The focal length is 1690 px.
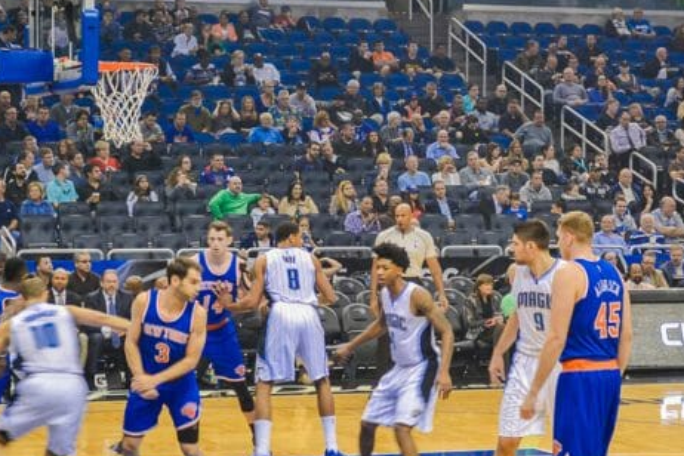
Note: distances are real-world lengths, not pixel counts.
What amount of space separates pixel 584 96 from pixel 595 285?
19.9 metres

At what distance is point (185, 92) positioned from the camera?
87.4 ft

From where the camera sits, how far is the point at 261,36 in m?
29.2

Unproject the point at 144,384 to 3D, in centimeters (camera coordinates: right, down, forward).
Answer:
(-130, 103, 1117)

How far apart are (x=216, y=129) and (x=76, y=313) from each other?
14.1 metres

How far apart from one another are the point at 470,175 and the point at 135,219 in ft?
17.5

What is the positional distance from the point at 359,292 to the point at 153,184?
387 centimetres

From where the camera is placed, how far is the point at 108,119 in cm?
2329

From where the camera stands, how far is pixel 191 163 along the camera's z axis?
24.0 metres

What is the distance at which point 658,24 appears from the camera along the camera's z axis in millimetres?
33707

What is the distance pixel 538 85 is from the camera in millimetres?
29350

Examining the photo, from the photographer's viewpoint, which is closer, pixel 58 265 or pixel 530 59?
pixel 58 265

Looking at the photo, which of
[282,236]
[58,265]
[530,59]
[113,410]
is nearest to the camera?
[282,236]

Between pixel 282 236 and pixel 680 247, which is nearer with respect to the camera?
pixel 282 236

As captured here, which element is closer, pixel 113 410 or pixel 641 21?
pixel 113 410

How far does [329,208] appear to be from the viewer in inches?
928

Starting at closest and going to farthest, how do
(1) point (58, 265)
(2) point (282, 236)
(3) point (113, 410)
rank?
(2) point (282, 236)
(3) point (113, 410)
(1) point (58, 265)

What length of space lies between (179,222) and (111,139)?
2.20 metres

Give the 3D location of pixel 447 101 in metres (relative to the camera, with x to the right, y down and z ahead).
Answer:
(1.79, -2.14, 28.53)

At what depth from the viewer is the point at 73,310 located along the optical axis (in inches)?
447

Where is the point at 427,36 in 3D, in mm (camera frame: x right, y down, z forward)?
(1657, -3733, 32914)

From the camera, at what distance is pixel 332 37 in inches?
1178

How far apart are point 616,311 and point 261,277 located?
4.58 m
